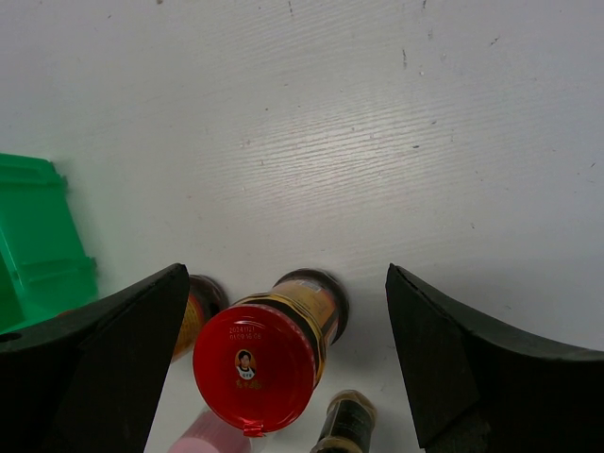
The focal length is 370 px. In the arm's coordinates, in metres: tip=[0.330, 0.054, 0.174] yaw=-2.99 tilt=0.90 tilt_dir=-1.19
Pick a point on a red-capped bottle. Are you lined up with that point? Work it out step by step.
Red-capped bottle: pixel (260, 351)
Spot straight below the gripper: (348, 248)
Offset right in the picture ≈ -0.022 m
Offset up in the picture ≈ -0.043 m
Picture right, in the arm's axes = (cos(yaw), sin(yaw)) = (cos(-2.99), sin(-2.99)) = (-0.989, -0.151)
Picture up, in the arm's axes = (-sin(yaw), cos(yaw)) = (0.151, -0.989)
Move = offset right × picture right + offset up × picture up = -0.022 × (-0.989, -0.151) + (-0.043) × (0.151, -0.989) = (0.015, 0.046) m
Target = tip + move = (0.330, 0.054) + (0.015, 0.046) = (0.345, 0.100) m
Length of the move = √(0.015² + 0.046²) = 0.048 m
Lined up (within 0.02 m)? 0.048 ≥ 0.02, so no
